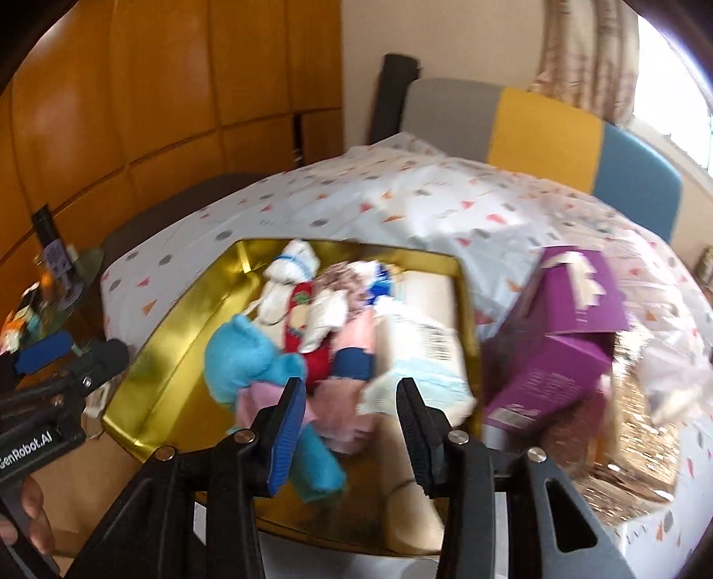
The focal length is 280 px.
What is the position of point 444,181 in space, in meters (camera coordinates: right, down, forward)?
(0.202, -0.278, 0.520)

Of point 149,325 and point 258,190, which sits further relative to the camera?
point 258,190

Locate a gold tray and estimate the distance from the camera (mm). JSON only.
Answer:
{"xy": [178, 352], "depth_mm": 245}

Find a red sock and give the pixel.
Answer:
[301,321]

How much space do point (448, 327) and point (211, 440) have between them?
9.38 inches

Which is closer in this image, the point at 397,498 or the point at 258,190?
the point at 397,498

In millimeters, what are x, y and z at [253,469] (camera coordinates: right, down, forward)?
(-28, 46, 65)

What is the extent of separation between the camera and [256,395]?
0.585 feet

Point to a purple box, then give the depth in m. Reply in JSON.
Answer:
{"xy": [566, 330], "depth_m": 0.115}

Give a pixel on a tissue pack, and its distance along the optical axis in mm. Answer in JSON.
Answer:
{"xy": [419, 352], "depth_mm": 178}

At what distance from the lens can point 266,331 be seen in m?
0.251

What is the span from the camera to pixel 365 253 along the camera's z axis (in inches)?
12.21

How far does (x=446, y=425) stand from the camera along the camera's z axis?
0.081m

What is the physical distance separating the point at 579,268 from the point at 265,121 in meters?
1.251

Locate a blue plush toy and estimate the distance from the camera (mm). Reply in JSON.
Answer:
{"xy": [241, 356], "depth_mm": 182}

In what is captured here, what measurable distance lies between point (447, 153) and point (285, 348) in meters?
0.959

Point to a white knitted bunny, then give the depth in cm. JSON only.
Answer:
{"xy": [290, 272], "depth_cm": 26.6}

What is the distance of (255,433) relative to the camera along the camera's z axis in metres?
0.077

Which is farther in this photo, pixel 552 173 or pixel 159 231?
pixel 552 173

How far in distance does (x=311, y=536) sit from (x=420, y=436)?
13.9 centimetres

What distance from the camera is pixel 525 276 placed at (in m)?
0.345

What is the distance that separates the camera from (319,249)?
12.60 inches

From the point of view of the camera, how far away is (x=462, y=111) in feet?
2.395
